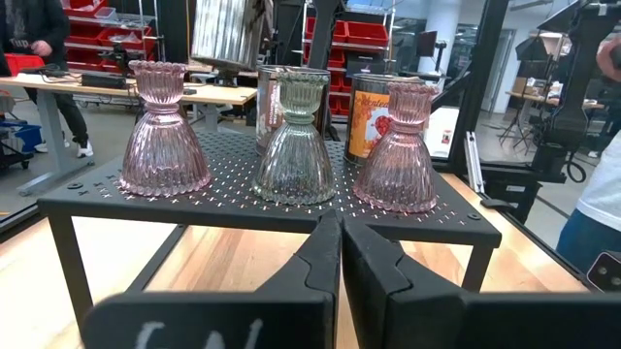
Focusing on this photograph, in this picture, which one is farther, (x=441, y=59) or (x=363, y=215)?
(x=441, y=59)

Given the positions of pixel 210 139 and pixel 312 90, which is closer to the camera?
pixel 312 90

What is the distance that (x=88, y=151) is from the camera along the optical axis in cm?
269.4

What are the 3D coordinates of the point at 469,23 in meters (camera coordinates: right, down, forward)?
(1.724, -1.708, 3.442)

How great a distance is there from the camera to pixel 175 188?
0.22m

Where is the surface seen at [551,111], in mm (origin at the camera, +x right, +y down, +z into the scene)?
(573, -159, 747)

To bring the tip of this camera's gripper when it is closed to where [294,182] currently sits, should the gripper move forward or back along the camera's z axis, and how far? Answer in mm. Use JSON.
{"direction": "forward", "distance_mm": 119}

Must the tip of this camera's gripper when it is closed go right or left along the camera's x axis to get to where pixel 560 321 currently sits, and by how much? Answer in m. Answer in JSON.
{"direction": "right", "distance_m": 0.017}

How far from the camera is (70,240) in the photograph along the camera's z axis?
21.9 cm

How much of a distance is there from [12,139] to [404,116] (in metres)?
3.25

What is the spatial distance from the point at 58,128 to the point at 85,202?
2.77 m

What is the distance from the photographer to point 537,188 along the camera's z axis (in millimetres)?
772

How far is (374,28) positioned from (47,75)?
2575 mm

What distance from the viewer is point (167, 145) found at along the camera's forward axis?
0.727 feet

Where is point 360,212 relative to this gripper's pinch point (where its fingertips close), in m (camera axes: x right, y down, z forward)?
(0.024, 0.006, 0.117)

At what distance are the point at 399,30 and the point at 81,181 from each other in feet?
12.95

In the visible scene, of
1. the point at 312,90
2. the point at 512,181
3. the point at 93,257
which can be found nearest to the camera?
the point at 312,90

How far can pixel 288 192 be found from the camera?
0.23 meters

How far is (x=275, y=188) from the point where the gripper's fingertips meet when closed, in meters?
0.13

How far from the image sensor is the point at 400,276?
0.212 feet

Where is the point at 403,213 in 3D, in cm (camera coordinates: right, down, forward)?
(6.6, 2.6, 23.1)

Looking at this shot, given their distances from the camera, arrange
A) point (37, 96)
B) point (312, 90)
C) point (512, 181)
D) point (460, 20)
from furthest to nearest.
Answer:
point (460, 20) > point (37, 96) > point (512, 181) > point (312, 90)

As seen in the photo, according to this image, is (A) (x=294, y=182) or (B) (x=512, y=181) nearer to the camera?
(A) (x=294, y=182)

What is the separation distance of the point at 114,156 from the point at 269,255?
3056 millimetres

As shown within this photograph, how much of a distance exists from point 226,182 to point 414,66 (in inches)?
151.04

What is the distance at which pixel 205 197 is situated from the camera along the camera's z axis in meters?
0.23

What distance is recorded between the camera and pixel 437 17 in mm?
3470
